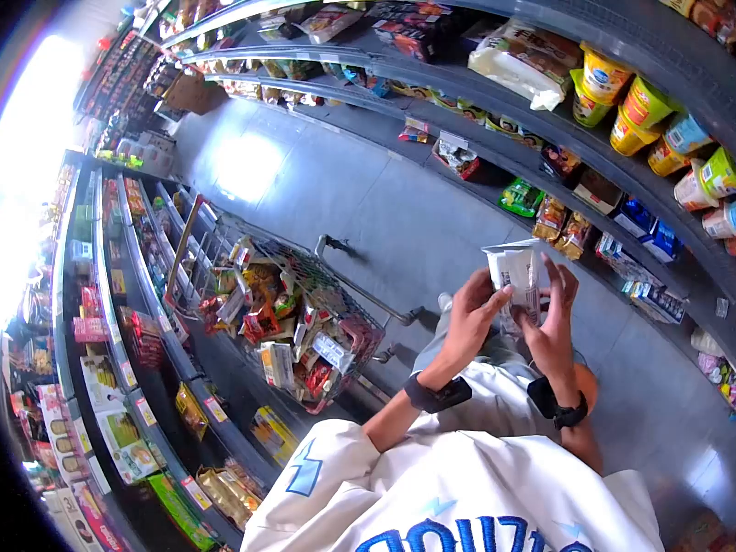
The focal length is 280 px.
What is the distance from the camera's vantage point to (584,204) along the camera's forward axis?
2.118 feet

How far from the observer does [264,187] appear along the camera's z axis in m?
2.246

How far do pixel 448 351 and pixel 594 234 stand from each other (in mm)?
1069

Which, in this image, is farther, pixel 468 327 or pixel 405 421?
pixel 405 421

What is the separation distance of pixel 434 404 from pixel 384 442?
0.094 m

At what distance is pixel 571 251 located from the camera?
34.69 inches

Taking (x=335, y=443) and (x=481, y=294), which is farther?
(x=481, y=294)

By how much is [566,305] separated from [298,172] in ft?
7.006

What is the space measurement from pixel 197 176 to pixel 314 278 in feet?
8.961

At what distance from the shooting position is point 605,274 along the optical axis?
91.9 centimetres

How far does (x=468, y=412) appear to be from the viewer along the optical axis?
0.361m

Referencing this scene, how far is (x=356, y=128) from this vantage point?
59.32 inches

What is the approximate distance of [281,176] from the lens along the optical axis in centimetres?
215.0

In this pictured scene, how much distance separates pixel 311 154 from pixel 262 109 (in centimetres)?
69.4

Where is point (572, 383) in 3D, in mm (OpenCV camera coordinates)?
(243, 132, 256)

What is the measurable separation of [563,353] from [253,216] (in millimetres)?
2399

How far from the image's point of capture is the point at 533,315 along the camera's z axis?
0.320 metres

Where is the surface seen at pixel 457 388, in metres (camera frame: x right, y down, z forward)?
(0.124, 0.161, 0.363)

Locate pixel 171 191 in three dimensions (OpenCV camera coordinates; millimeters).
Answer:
(-2012, -838, 2239)

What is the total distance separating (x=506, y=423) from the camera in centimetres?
33.9

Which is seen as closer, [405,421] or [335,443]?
[335,443]
